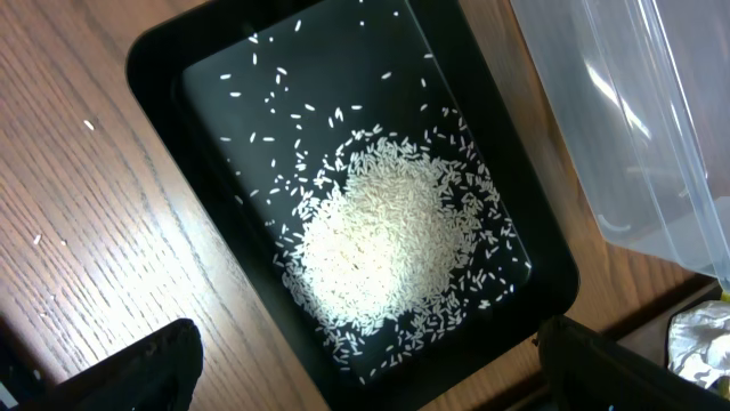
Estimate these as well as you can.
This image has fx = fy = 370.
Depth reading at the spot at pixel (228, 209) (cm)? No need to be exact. about 23 cm
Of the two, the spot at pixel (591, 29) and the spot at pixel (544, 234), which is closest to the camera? the spot at pixel (591, 29)
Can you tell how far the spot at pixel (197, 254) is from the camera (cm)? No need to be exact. about 24 cm
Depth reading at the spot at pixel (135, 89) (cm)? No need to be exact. about 20 cm
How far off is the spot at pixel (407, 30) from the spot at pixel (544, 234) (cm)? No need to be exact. about 17 cm
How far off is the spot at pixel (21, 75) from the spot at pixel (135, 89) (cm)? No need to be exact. about 8 cm
